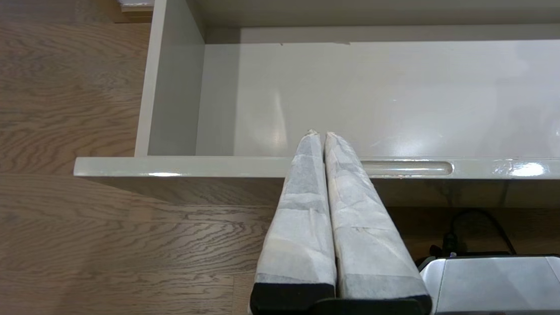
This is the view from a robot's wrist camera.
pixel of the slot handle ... (406,167)
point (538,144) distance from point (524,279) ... 25cm
